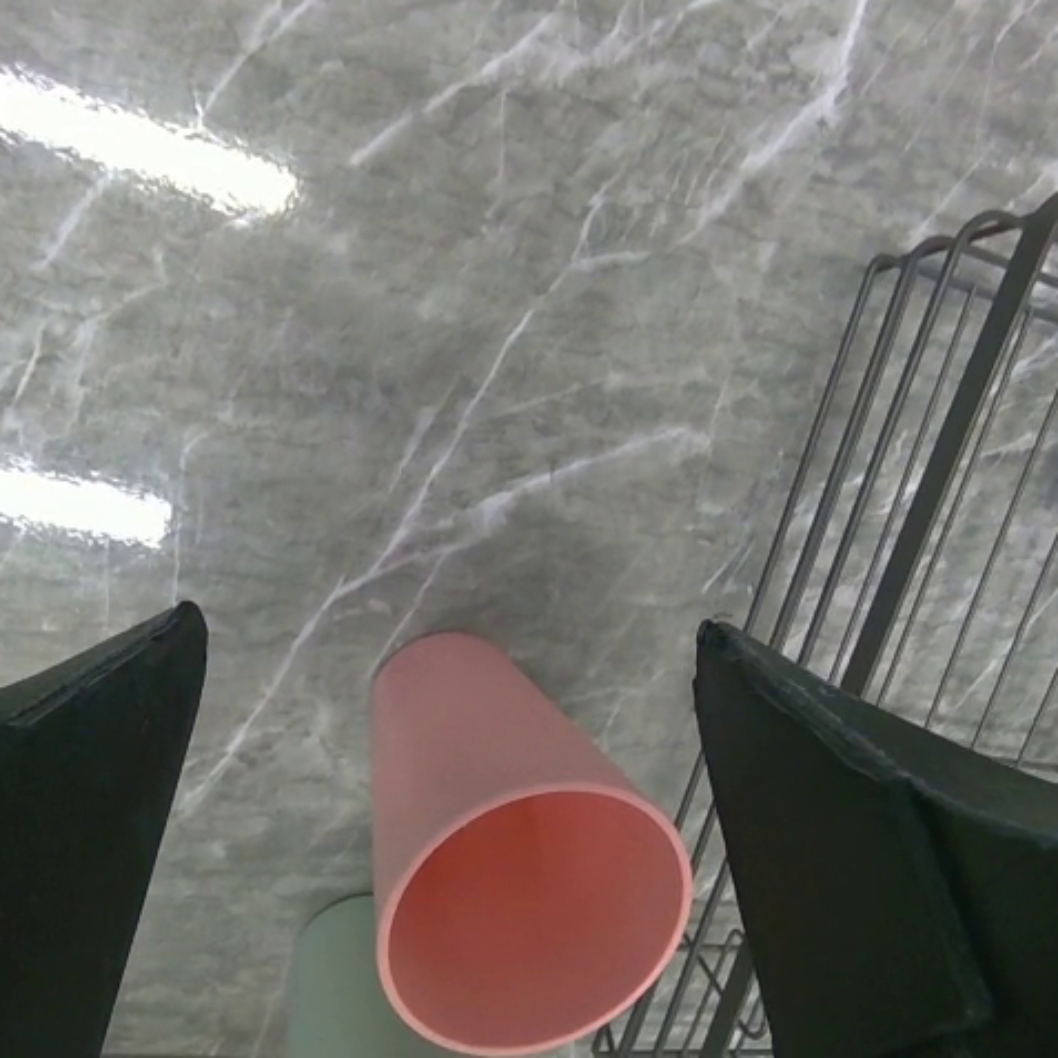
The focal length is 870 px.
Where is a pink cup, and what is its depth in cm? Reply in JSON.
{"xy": [533, 881], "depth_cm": 28.2}
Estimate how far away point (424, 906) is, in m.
0.255
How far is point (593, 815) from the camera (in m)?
0.273
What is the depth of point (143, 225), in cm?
27.2
